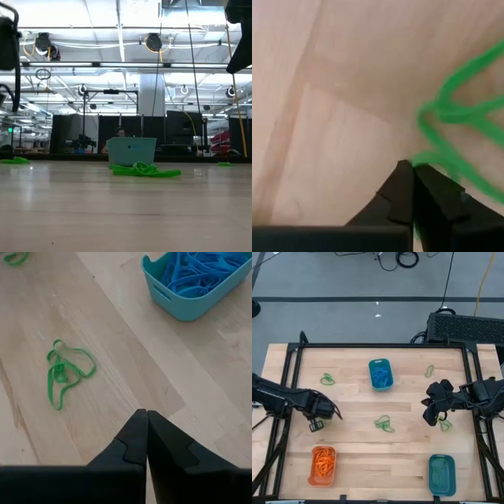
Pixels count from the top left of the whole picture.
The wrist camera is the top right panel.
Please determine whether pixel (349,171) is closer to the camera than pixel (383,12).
no
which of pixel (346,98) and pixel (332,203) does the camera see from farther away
pixel (332,203)
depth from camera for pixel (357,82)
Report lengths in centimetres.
11.4
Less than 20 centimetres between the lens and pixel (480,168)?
yes
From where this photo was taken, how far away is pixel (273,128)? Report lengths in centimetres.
13.3
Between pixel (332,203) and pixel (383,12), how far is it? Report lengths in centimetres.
10.3
